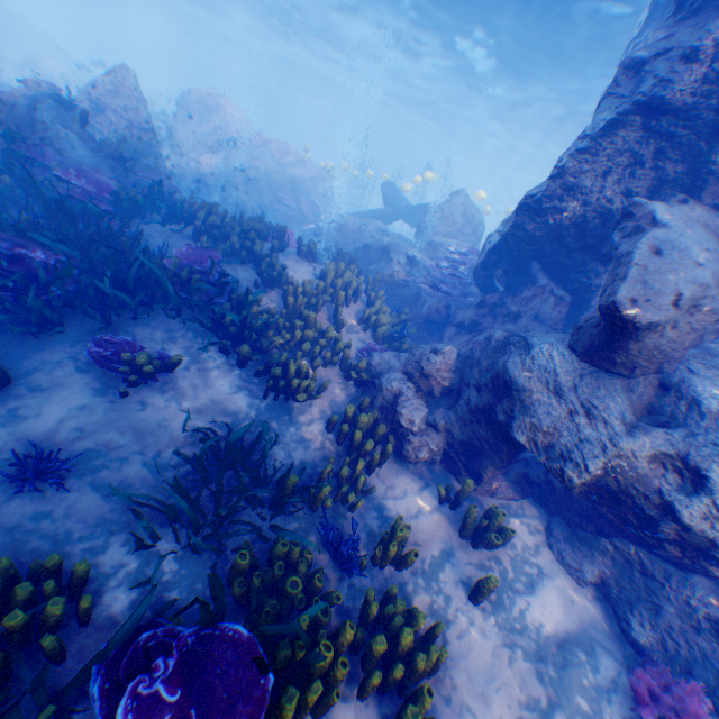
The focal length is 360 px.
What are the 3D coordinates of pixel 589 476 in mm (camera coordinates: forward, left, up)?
(4395, -2808, -1435)

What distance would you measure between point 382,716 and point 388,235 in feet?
55.0

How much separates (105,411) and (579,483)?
632 cm

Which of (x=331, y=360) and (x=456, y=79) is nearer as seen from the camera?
(x=331, y=360)

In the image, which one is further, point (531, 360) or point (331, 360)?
point (331, 360)

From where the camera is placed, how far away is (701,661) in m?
4.44

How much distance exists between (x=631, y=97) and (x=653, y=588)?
23.6 ft

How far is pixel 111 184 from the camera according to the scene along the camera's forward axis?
7.21m

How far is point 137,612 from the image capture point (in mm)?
3158

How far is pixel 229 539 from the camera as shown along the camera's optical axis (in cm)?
448

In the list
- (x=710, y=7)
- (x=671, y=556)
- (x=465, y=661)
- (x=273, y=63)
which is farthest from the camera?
(x=273, y=63)

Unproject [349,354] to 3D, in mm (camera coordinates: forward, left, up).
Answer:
(7715, 205, 108)

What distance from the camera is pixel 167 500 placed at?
14.9ft

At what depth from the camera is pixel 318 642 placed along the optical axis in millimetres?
3432

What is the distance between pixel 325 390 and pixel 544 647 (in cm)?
486

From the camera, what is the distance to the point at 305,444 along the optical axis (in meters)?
6.02

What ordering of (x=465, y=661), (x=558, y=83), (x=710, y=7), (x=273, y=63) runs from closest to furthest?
(x=465, y=661) < (x=710, y=7) < (x=558, y=83) < (x=273, y=63)

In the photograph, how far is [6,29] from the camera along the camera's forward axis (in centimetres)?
3484

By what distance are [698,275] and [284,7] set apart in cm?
3438

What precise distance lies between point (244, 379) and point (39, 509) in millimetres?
3117

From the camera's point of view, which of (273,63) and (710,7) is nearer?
(710,7)

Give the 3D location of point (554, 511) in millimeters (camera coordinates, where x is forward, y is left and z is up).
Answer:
(6148, -3334, -2603)

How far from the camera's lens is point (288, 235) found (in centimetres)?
1135
